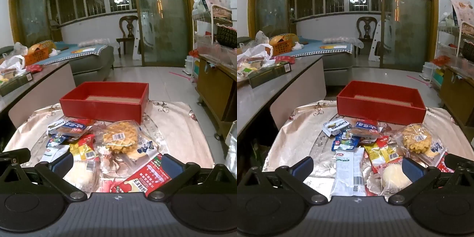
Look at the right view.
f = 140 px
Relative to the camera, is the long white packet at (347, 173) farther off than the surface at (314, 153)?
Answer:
No
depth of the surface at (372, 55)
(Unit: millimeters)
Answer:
About 2225 millimeters
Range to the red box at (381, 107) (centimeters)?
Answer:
About 41 centimeters
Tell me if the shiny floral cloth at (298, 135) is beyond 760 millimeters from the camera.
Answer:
No
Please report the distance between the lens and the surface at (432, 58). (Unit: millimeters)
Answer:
About 1531 millimeters
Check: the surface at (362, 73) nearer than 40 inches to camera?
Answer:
No
